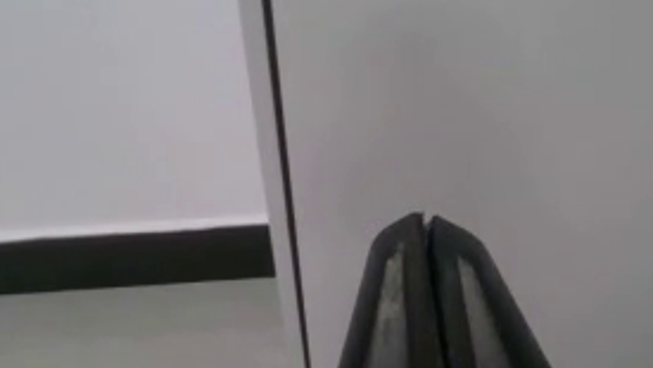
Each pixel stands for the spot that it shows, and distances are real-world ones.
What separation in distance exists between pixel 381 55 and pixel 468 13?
4.2cm

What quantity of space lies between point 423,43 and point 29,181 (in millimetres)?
521

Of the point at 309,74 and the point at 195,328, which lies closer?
the point at 309,74

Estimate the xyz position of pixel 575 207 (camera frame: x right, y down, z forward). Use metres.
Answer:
(0.138, 0.014, 0.423)

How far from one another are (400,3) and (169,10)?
1.176ft

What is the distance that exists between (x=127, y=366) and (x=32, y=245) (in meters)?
0.157

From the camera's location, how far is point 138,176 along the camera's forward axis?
2.490ft

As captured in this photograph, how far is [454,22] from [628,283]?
223 mm

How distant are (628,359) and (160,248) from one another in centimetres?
47.8

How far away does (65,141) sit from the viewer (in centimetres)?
72.7

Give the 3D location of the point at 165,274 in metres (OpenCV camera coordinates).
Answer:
(-0.172, 0.097, 0.822)

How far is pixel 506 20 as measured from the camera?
347 mm

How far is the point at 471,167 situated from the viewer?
40.0cm

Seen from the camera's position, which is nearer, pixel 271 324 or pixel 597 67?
pixel 597 67

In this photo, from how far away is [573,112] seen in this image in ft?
1.250

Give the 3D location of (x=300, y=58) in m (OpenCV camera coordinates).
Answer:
(-0.012, -0.055, 0.352)

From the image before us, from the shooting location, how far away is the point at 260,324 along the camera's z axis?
0.796 m

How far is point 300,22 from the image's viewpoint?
34.1 cm

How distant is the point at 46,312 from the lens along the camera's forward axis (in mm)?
816

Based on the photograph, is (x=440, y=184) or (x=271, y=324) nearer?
(x=440, y=184)

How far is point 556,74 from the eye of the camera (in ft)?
1.202
